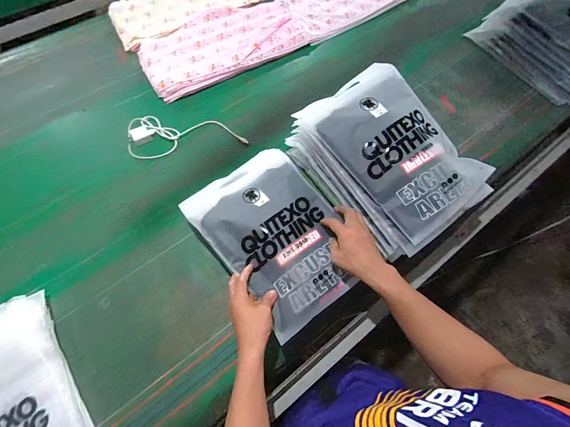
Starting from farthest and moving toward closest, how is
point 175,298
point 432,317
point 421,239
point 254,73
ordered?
point 254,73 > point 175,298 > point 421,239 > point 432,317

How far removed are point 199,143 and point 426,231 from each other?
57.6cm

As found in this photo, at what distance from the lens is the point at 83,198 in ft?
2.261

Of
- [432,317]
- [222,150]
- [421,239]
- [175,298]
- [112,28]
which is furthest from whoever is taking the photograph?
[112,28]

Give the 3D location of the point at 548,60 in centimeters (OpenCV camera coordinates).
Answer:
(81.0, -47.2, 85.5)

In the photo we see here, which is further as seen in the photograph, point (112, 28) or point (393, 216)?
point (112, 28)

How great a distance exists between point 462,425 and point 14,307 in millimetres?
726

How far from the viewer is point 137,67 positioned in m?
0.860

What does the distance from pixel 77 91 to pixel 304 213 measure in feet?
2.703

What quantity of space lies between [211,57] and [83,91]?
41.0 centimetres

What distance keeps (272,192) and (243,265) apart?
157mm

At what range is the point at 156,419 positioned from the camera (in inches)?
19.95

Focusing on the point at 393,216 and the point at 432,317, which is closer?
the point at 432,317

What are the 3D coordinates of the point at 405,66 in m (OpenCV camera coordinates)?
(0.372, -0.454, 0.861)

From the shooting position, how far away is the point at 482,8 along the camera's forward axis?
2.686 ft

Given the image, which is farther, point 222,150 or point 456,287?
point 456,287

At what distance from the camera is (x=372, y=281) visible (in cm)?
45.1

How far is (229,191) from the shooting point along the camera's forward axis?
1.909 ft

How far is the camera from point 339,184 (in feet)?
1.911

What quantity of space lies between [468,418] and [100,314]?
24.59 inches

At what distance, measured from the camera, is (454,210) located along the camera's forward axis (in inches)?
19.76

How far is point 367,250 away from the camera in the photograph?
0.472 m

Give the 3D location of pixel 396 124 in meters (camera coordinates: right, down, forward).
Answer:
(0.212, -0.170, 0.529)
